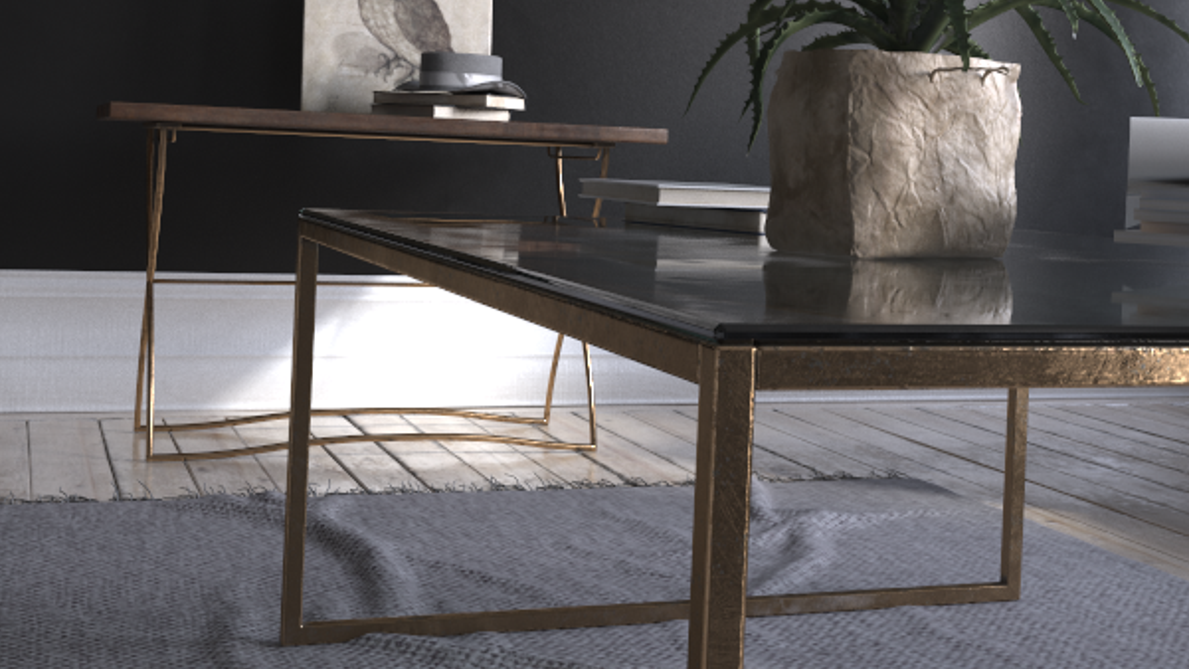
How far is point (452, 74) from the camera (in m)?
3.83
